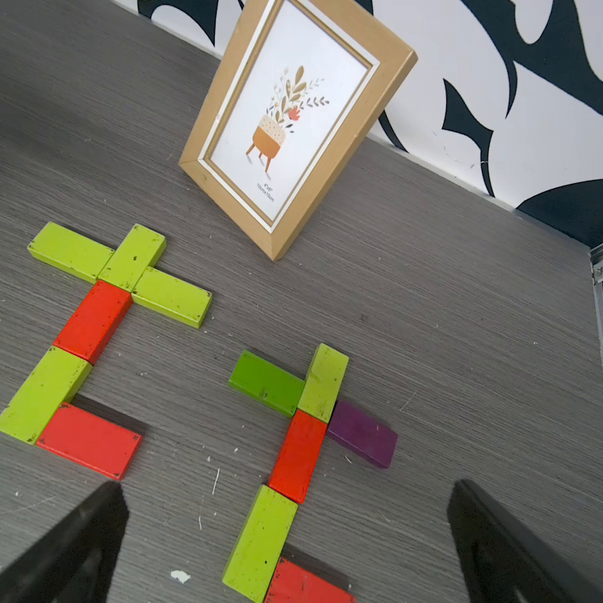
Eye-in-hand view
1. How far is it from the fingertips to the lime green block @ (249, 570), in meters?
0.176m.
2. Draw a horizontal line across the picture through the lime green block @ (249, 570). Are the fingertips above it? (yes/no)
Yes.
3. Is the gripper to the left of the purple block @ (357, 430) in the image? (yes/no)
Yes.
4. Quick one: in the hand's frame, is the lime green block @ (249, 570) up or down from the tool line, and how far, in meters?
Down: 0.161m.
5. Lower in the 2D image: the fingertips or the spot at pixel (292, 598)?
The spot at pixel (292, 598).
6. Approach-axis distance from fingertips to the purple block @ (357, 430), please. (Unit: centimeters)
14.5cm.
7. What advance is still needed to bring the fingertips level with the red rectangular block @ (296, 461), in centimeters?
11.8cm.
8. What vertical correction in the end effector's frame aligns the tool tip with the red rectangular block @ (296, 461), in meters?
Down: 0.128m.
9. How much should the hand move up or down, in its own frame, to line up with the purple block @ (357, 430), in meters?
Down: 0.125m.
